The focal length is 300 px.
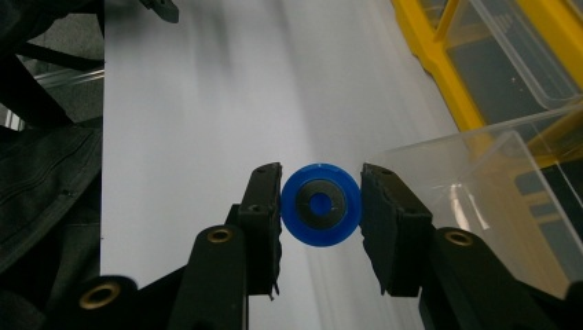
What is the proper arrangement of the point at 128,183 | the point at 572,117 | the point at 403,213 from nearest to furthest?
the point at 403,213 < the point at 572,117 < the point at 128,183

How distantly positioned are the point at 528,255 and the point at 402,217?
0.567ft

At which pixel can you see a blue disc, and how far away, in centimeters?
(319, 204), 8.8 centimeters

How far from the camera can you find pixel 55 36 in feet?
4.026

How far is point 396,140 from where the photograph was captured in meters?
0.256

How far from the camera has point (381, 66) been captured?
0.286 meters

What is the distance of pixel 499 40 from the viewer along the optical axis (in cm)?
17.5

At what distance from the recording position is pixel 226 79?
0.992ft

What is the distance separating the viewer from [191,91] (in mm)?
302

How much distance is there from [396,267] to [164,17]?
0.249 metres

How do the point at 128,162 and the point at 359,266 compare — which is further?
the point at 128,162

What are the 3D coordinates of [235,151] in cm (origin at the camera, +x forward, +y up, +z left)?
(27.0, 1.3, 4.9)

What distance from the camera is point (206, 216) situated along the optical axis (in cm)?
25.0

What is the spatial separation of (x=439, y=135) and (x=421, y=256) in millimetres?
210

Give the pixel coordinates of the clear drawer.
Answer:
(481, 186)

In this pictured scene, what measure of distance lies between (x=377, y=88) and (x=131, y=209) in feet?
0.811

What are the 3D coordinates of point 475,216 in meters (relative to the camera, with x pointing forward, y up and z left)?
(0.225, -0.039, -0.140)

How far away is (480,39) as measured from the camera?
0.679 ft

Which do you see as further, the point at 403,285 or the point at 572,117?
the point at 572,117
